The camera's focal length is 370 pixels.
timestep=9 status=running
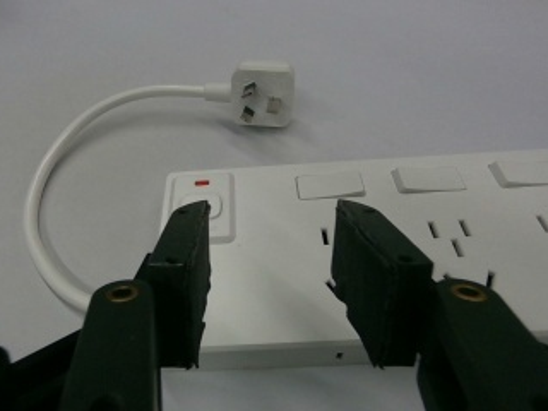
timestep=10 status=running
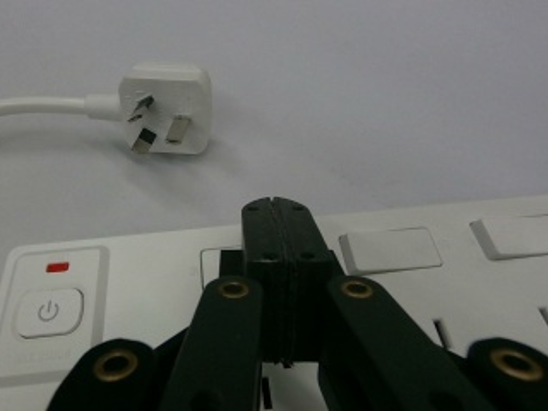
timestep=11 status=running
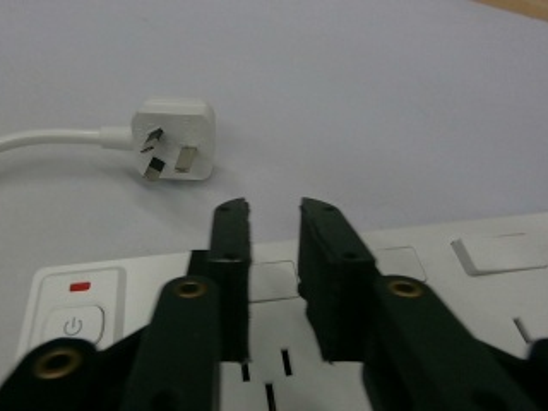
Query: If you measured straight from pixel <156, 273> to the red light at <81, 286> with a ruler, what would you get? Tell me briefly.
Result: About 25 millimetres.
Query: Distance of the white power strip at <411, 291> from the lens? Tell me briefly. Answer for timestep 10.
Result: Approximately 114 millimetres.
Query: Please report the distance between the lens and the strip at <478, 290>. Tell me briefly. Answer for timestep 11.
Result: Roughly 132 millimetres.
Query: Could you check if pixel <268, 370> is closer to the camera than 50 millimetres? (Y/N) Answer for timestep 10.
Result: N
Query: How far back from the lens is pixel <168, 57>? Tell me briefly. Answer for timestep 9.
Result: Somewhere near 287 millimetres.
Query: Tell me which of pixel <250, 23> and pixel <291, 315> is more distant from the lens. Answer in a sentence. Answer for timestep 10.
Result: It would be pixel <250, 23>.
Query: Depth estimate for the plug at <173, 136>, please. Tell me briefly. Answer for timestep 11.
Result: 164 millimetres or so.
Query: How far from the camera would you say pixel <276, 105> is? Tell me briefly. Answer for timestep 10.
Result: 194 millimetres from the camera.
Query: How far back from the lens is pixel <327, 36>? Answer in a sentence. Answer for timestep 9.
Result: It's about 302 millimetres away.
